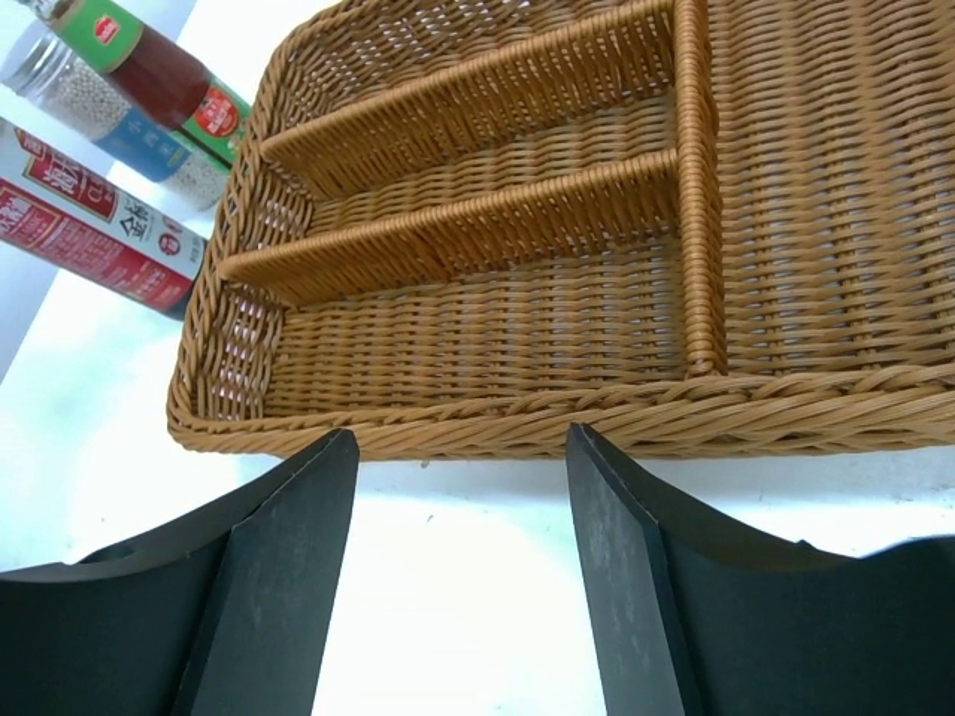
1. How far ahead of your fingertips is the brown wicker tray near column 479, row 366, counting only the way the gripper faces, in centimetres?
10.1 centimeters
2. In image terms, is the jar near column 45, row 70 left of the end effector? Answer yes or no.
Yes
3. Q: lateral offset of the brown wicker tray near column 479, row 366 from the end effector's fingertips. (Unit: centimetres)
0.5 centimeters to the right
